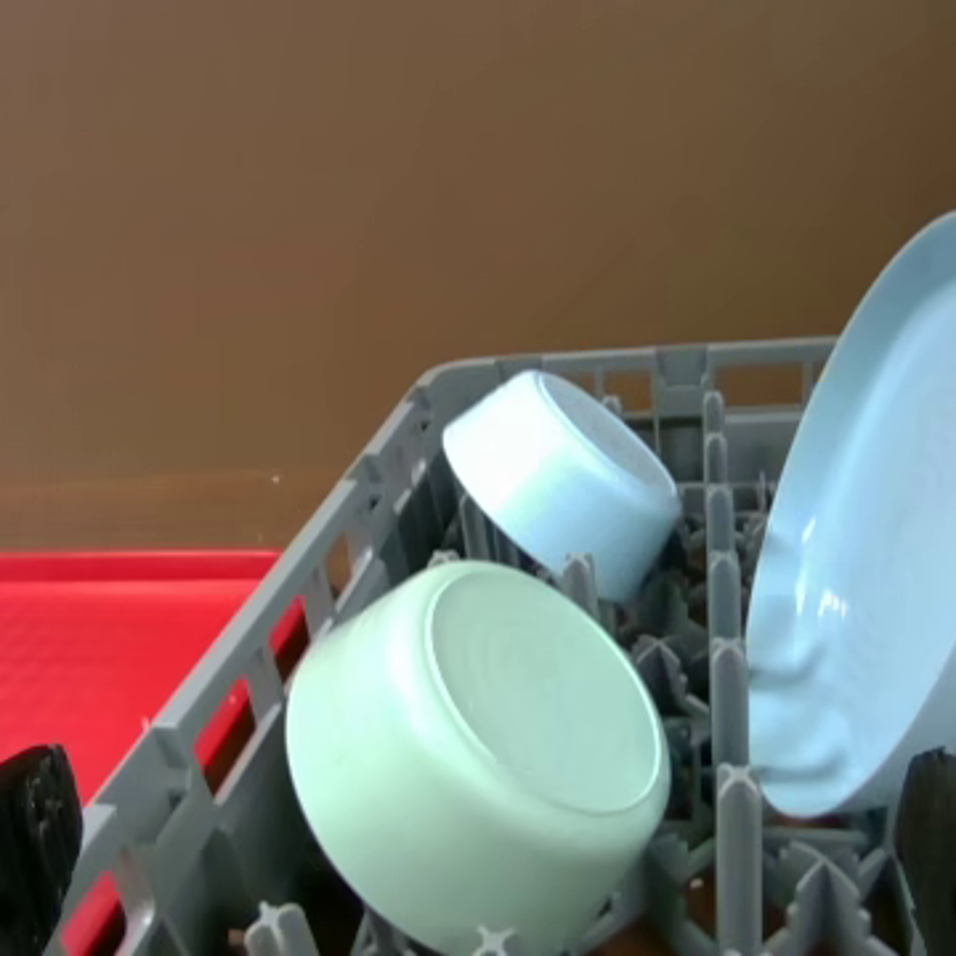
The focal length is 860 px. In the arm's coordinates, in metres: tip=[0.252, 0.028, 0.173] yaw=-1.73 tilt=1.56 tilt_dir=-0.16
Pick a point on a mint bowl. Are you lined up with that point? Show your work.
Mint bowl: pixel (476, 723)
Going straight down, the gripper lands: below the picture
Error right in the picture ≈ -0.014 m
Error up in the picture ≈ 0.101 m
Picture right, in the arm's axes = (cos(yaw), sin(yaw)) = (cos(-1.73), sin(-1.73)) = (-0.159, -0.987)
Picture up, in the arm's axes = (-sin(yaw), cos(yaw)) = (0.987, -0.159)
Move = error right × picture right + error up × picture up = -0.014 × (-0.159, -0.987) + 0.101 × (0.987, -0.159) = (0.102, -0.002) m
Target = tip + move = (0.252, 0.028) + (0.102, -0.002) = (0.354, 0.026) m
Length of the move = √(0.102² + (-0.002)²) = 0.102 m
Lined up (within 0.02 m)? 0.102 ≥ 0.02, so no
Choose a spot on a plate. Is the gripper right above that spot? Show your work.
Plate: pixel (922, 519)
Going straight down, the gripper lands: below the picture
Error right in the picture ≈ 0.135 m
Error up in the picture ≈ 0.186 m
Picture right, in the arm's axes = (cos(yaw), sin(yaw)) = (cos(-1.73), sin(-1.73)) = (-0.159, -0.987)
Picture up, in the arm's axes = (-sin(yaw), cos(yaw)) = (0.987, -0.159)
Move = error right × picture right + error up × picture up = 0.135 × (-0.159, -0.987) + 0.186 × (0.987, -0.159) = (0.162, -0.163) m
Target = tip + move = (0.252, 0.028) + (0.162, -0.163) = (0.414, -0.135) m
Length of the move = √(0.162² + (-0.163)²) = 0.230 m
Lined up (within 0.02 m)? 0.230 ≥ 0.02, so no
